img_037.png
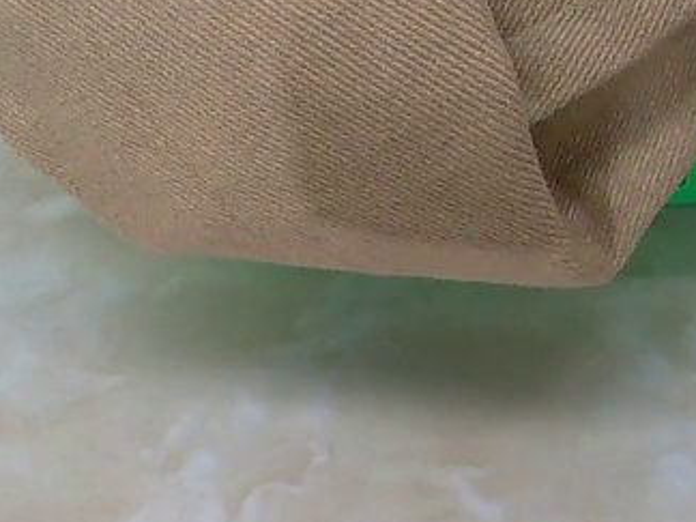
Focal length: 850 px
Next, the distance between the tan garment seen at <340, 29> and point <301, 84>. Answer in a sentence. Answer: Measured in 3D, the distance from the tan garment seen at <340, 29> to point <301, 84> is 11 millimeters.
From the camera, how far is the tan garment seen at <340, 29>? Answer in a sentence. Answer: The range from the camera to the tan garment seen at <340, 29> is 140 millimeters.
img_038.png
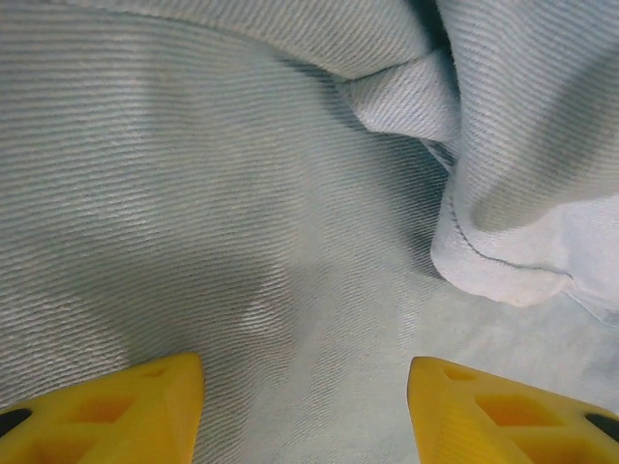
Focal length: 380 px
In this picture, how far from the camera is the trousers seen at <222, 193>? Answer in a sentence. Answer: In camera coordinates, the trousers seen at <222, 193> have a depth of 95 millimeters.
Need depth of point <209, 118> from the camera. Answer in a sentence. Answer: From the viewpoint of this photo, point <209, 118> is 88 millimeters away.
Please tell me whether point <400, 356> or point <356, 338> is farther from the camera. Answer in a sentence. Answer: Between point <400, 356> and point <356, 338>, the object deeper in the scene is point <400, 356>.
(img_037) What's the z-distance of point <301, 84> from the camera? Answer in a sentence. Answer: Point <301, 84> has a depth from the camera of 144 millimeters.
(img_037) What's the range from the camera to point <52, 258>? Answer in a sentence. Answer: Relative to the camera, point <52, 258> sits at a depth of 258 millimeters.
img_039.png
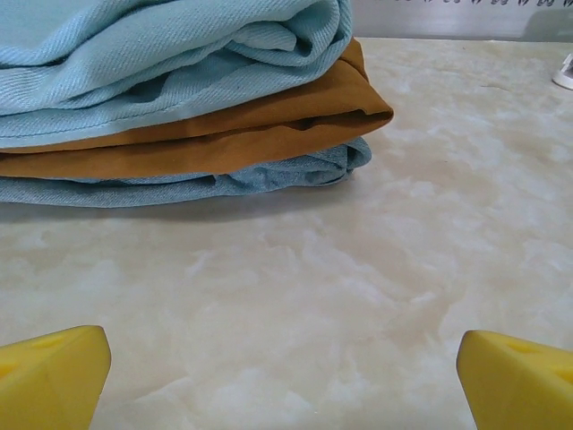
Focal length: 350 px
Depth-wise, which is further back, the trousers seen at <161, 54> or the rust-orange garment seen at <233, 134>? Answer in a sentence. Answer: Of the trousers seen at <161, 54> and the rust-orange garment seen at <233, 134>, the one farther from the camera is the rust-orange garment.
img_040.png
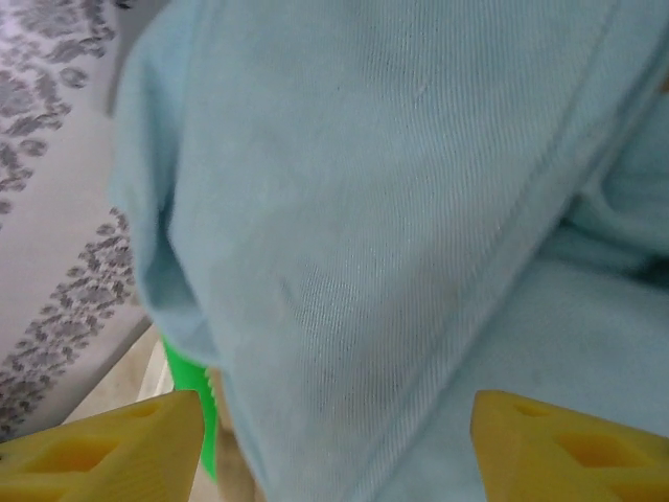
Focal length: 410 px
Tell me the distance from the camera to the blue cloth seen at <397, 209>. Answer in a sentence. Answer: The blue cloth seen at <397, 209> sits 121 millimeters from the camera.
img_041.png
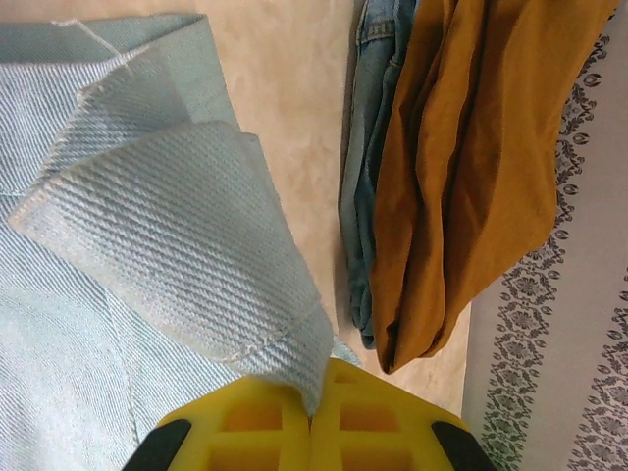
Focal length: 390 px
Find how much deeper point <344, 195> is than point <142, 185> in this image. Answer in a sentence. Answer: Point <344, 195> sits deeper in the scene than point <142, 185>, by 254 millimeters.
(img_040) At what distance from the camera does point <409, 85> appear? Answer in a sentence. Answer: Point <409, 85> lies at roughly 119 millimeters from the camera.
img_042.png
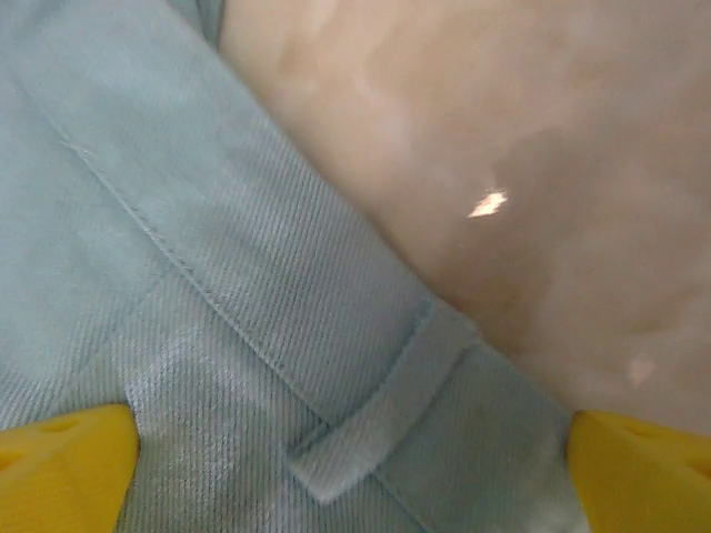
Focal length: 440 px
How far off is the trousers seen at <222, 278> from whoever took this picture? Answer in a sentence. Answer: The distance from the camera to the trousers seen at <222, 278> comes out to 100 millimeters.
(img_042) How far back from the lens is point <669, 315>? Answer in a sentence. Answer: Along the camera's viewing axis, point <669, 315> is 104 millimeters out.
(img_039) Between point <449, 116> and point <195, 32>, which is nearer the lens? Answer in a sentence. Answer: Comparing point <195, 32> and point <449, 116>, the smaller distance from the camera belongs to point <195, 32>.
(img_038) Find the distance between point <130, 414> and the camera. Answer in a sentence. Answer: Judging by eye, point <130, 414> is 64 millimeters from the camera.
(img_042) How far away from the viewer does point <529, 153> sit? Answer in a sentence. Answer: From the lens, point <529, 153> is about 111 millimeters away.
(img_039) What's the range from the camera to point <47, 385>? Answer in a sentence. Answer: Seen from the camera, point <47, 385> lies at a depth of 71 millimeters.
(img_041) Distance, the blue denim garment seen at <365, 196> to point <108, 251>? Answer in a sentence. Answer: Between the blue denim garment seen at <365, 196> and point <108, 251>, the distance is 266 millimeters.
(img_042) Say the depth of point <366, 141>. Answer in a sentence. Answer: Point <366, 141> is at a depth of 116 millimeters.
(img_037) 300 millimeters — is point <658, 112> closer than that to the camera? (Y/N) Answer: Y
